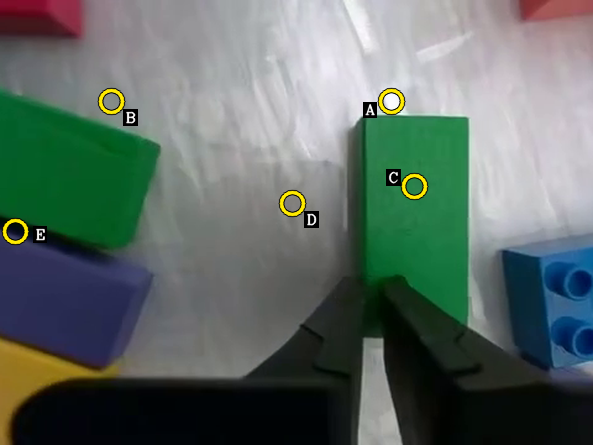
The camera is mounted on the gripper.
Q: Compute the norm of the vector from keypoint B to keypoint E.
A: about 4.3 cm
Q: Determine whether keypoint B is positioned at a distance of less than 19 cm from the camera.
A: yes
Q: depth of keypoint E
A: about 10.8 cm
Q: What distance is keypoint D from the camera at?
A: about 12.3 cm
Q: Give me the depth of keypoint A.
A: about 12.2 cm
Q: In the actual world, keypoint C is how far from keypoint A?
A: about 3.3 cm
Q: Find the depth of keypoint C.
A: about 10.4 cm
